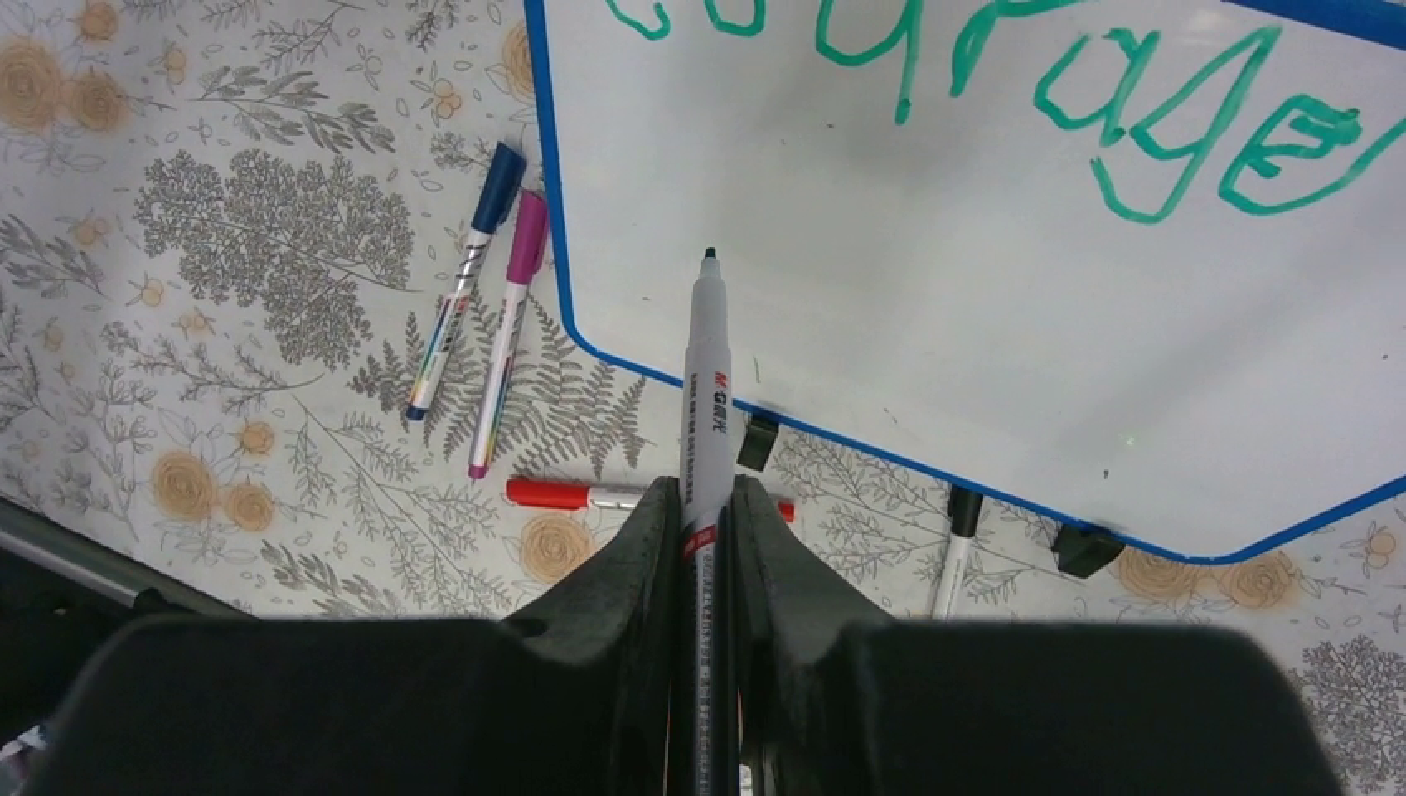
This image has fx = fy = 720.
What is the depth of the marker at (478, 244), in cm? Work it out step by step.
True size ≈ 14.1 cm
Endpoints: (415, 421), (513, 149)
Size in the image = √((513 − 415)² + (421 − 149)²) = 289 px
Depth = focal length × true size / size in the image = 720 × 14.1 / 289 = 35.1 cm
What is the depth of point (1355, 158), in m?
0.155
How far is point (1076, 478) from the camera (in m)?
0.282
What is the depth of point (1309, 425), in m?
0.221
